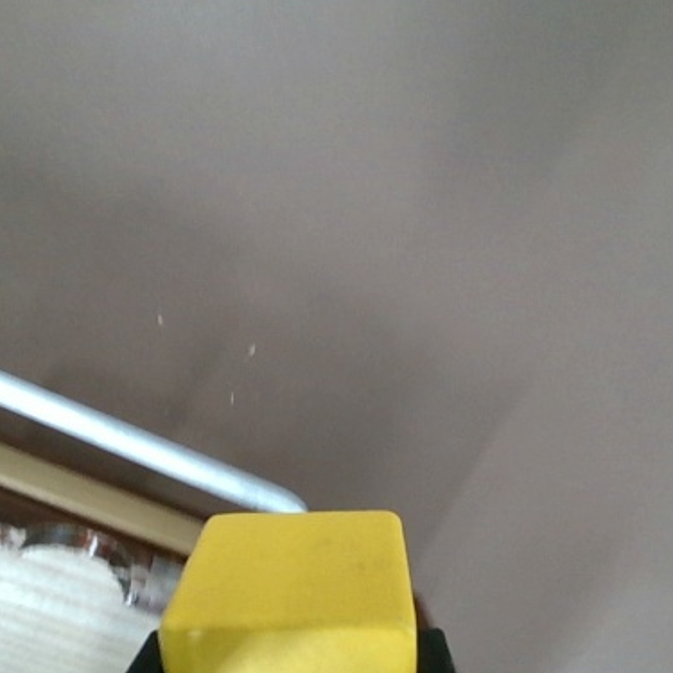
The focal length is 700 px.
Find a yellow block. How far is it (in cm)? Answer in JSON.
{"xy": [288, 632], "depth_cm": 13.3}
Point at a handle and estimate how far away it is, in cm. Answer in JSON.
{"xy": [47, 408], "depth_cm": 26.4}
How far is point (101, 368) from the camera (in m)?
0.408
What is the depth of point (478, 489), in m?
0.463
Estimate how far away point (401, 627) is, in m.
0.132
